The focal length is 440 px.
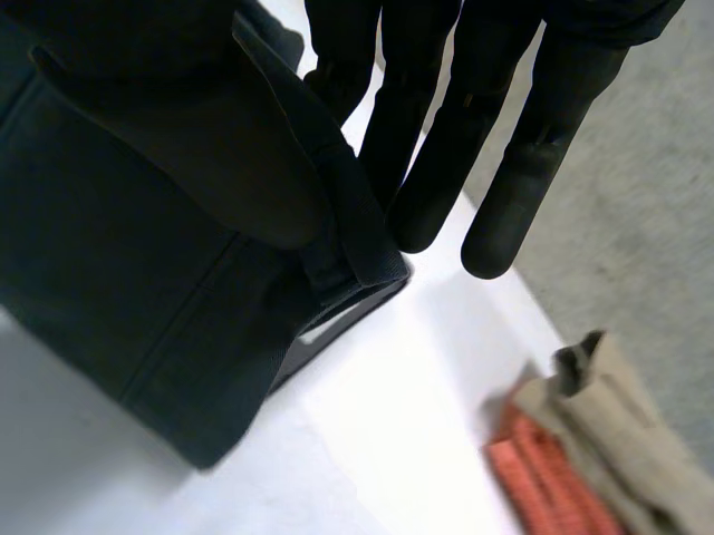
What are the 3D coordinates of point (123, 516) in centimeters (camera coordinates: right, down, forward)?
(-8.9, 9.8, 16.8)

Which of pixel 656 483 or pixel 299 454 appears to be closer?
pixel 299 454

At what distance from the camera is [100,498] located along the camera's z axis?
166 mm

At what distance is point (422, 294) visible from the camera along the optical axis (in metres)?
0.426

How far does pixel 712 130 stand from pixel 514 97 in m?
0.251

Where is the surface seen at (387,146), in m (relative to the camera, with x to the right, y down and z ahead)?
(0.011, -0.036, 0.135)

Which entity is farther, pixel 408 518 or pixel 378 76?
pixel 378 76

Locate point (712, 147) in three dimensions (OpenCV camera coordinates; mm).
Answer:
(460, -149, 558)

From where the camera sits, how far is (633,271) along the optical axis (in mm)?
633

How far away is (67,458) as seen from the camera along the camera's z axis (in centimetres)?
16.5

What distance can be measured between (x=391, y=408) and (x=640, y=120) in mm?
542

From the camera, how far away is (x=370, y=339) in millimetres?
334

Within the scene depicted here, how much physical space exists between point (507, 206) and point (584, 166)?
0.606 meters

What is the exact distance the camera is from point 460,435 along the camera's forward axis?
35.4 cm

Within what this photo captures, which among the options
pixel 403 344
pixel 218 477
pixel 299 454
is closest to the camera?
pixel 218 477

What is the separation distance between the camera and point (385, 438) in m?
0.291

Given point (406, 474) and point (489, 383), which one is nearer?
point (406, 474)

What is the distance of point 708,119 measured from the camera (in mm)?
552

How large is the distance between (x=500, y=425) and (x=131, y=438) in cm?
32.7

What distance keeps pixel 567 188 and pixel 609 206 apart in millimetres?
63

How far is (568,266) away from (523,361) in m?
0.223

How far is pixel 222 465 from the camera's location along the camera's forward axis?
0.673 ft

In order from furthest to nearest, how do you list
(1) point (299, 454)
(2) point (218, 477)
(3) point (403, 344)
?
1. (3) point (403, 344)
2. (1) point (299, 454)
3. (2) point (218, 477)
